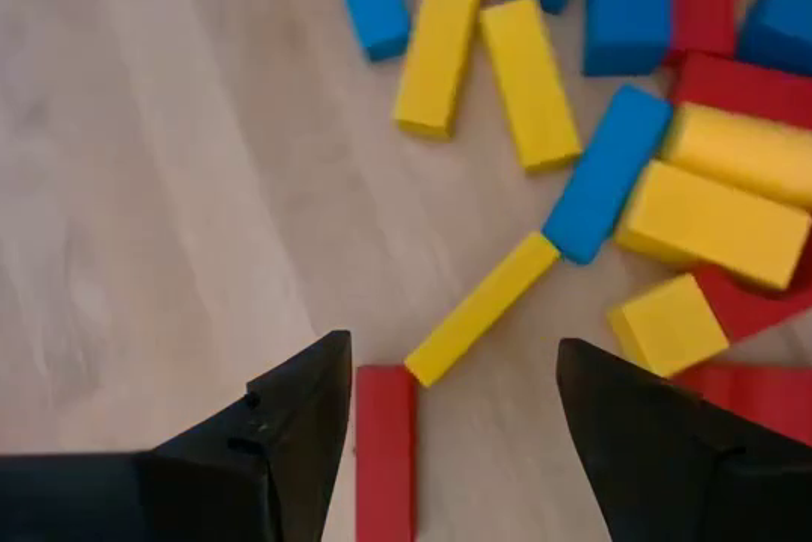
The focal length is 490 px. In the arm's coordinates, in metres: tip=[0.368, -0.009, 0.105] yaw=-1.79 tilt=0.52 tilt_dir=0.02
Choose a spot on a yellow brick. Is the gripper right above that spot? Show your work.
Yellow brick: at (438, 53)
Where the gripper would land: (480, 356)
Offset right in the image ~ -0.016 m
Offset up in the image ~ 0.135 m
Image right, in the arm's axes = (cos(yaw), sin(yaw)) = (cos(-1.79), sin(-1.79)) = (-0.217, -0.976)
Image up, in the arm's axes = (-sin(yaw), cos(yaw)) = (0.976, -0.217)
Move = offset right * image right + offset up * image up = -0.016 * (-0.217, -0.976) + 0.135 * (0.976, -0.217) = (0.135, -0.014) m
Target = tip + move = (0.368, -0.009) + (0.135, -0.014) = (0.503, -0.023) m
Distance to move = sqrt(0.135**2 + (-0.014)**2) = 0.136 m
Lined up (within 0.02 m)? 0.136 >= 0.02, so no
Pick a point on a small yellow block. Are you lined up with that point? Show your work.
Small yellow block: at (784, 162)
Where the gripper would land: (480, 356)
Offset right in the image ~ 0.116 m
Offset up in the image ~ 0.072 m
Image right, in the arm's axes = (cos(yaw), sin(yaw)) = (cos(-1.79), sin(-1.79)) = (-0.217, -0.976)
Image up, in the arm's axes = (-sin(yaw), cos(yaw)) = (0.976, -0.217)
Move = offset right * image right + offset up * image up = 0.116 * (-0.217, -0.976) + 0.072 * (0.976, -0.217) = (0.045, -0.129) m
Target = tip + move = (0.368, -0.009) + (0.045, -0.129) = (0.413, -0.138) m
Distance to move = sqrt(0.045**2 + (-0.129)**2) = 0.137 m
Lined up (within 0.02 m)? 0.137 >= 0.02, so no
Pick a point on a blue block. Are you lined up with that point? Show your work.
Blue block: at (628, 135)
Where the gripper would land: (480, 356)
Offset right in the image ~ 0.065 m
Offset up in the image ~ 0.091 m
Image right, in the arm's axes = (cos(yaw), sin(yaw)) = (cos(-1.79), sin(-1.79)) = (-0.217, -0.976)
Image up, in the arm's axes = (-sin(yaw), cos(yaw)) = (0.976, -0.217)
Move = offset right * image right + offset up * image up = 0.065 * (-0.217, -0.976) + 0.091 * (0.976, -0.217) = (0.075, -0.083) m
Target = tip + move = (0.368, -0.009) + (0.075, -0.083) = (0.443, -0.092) m
Distance to move = sqrt(0.075**2 + (-0.083)**2) = 0.112 m
Lined up (within 0.02 m)? 0.112 >= 0.02, so no
